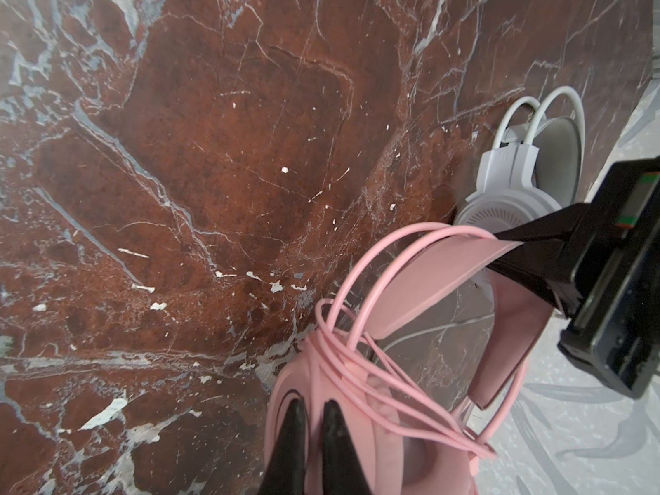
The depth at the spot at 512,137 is 0.293m.
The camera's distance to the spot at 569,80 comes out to 0.383m.
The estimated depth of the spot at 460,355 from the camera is 0.434m.
